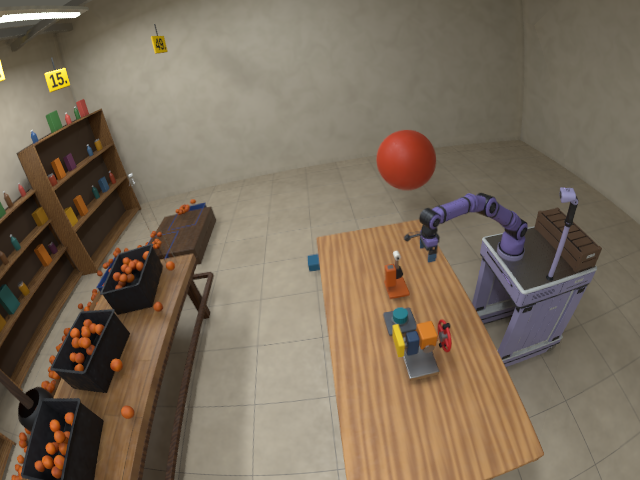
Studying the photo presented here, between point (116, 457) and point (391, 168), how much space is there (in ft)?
11.771

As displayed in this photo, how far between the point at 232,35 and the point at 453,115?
4335 mm

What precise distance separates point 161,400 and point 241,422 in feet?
2.706

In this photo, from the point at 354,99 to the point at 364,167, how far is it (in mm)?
1254

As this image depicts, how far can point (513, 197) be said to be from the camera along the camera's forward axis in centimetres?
403.9

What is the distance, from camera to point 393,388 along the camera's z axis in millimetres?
1426

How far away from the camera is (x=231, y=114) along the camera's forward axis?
523.4 centimetres

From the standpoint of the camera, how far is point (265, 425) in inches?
82.48

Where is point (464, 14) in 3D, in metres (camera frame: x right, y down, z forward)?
(2.632, -4.107, 4.340)

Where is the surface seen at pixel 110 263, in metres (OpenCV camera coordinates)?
(-2.868, 0.322, 3.687)

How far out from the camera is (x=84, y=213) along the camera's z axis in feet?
13.482

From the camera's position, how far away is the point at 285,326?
2893 millimetres

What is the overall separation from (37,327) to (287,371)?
12.572 feet

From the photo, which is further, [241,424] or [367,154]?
[367,154]

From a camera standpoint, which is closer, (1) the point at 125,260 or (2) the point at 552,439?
(2) the point at 552,439

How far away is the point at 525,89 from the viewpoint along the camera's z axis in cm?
510.9

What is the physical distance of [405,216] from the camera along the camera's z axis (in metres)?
4.064

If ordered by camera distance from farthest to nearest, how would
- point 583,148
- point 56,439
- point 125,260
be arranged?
1. point 583,148
2. point 125,260
3. point 56,439

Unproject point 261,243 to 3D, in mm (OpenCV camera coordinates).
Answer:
(-760, 45, 4079)

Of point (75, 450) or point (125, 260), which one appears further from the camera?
point (125, 260)

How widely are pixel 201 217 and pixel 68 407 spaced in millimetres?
3368

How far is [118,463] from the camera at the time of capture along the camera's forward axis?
4.027 ft

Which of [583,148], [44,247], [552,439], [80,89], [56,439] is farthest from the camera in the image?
[80,89]
